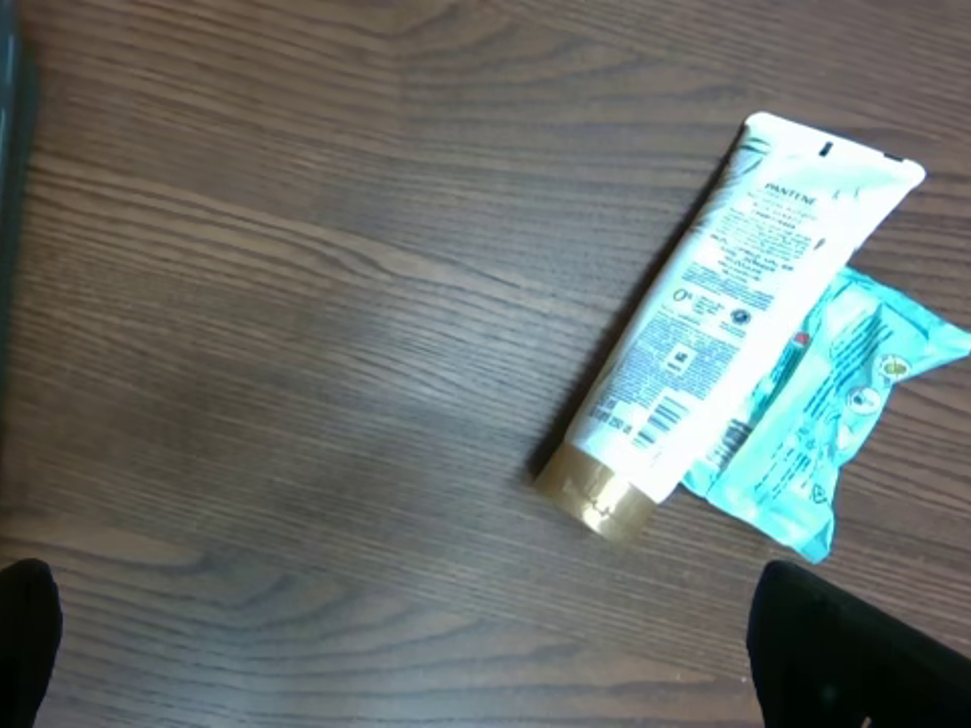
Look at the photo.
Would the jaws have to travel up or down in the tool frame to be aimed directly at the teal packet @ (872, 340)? Down
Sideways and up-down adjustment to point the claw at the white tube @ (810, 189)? Right: 18.5 centimetres, then up: 1.6 centimetres
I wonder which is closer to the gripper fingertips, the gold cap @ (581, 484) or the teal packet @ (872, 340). The gold cap
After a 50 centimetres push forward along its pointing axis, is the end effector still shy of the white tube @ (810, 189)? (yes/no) No
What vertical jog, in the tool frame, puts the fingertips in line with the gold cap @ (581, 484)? Down: 9.4 centimetres
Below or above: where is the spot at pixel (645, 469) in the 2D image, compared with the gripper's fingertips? Above
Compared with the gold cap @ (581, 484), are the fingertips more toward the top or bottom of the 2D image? Bottom
